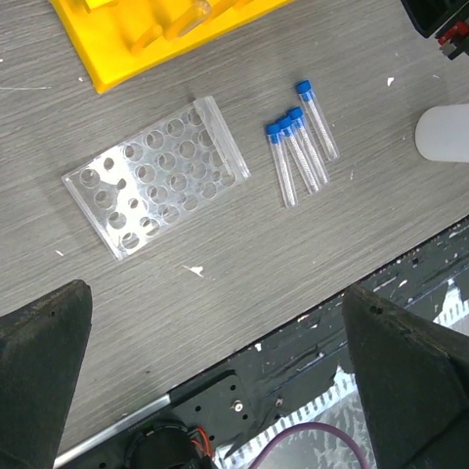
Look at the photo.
Which side of the frame should the arm head for if it wants to avoid the yellow rack at pixel (129, 34): right or left?
right
Splitting the photo down the middle, which half would be safe to throw away if the part of the yellow rack at pixel (129, 34) is needed, right or left?
right
